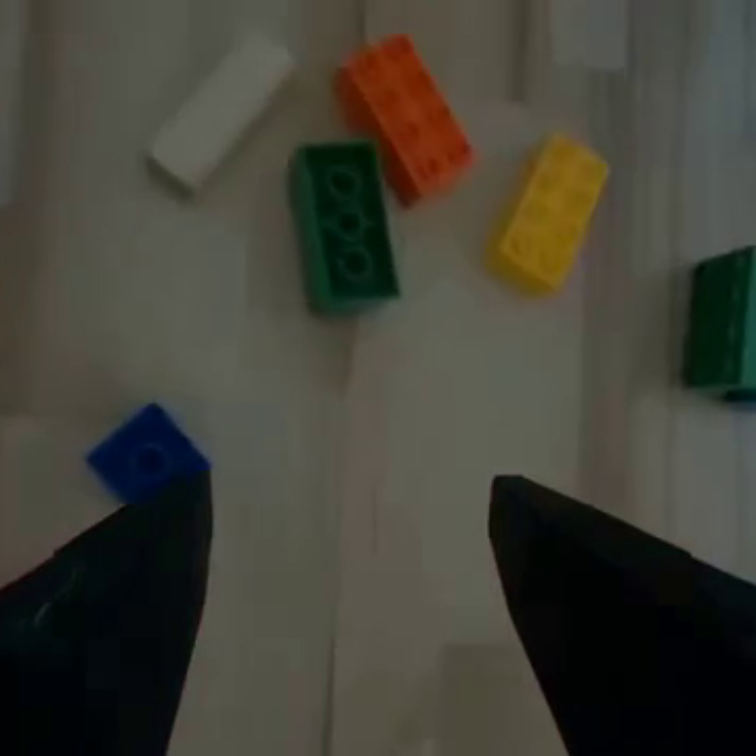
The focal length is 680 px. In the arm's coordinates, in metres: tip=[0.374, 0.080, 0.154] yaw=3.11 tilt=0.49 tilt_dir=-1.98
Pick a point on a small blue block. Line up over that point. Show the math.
Small blue block: at (145, 450)
Going straight down, the gripper lands at: (240, 466)
Error right in the picture ~ -0.036 m
Error up in the picture ~ 0.007 m
Picture right, in the arm's axes = (cos(yaw), sin(yaw)) = (cos(3.11), sin(3.11)) = (-1.000, 0.032)
Picture up, in the arm's axes = (-sin(yaw), cos(yaw)) = (-0.032, -1.000)
Move = error right * picture right + error up * picture up = -0.036 * (-1.000, 0.032) + 0.007 * (-0.032, -1.000) = (0.036, -0.008) m
New position = tip + move = (0.374, 0.080) + (0.036, -0.008) = (0.410, 0.072) m
Distance to move = sqrt(0.036**2 + (-0.008)**2) = 0.037 m
Lined up before the move (within 0.02 m)? 0.037 >= 0.02, so no
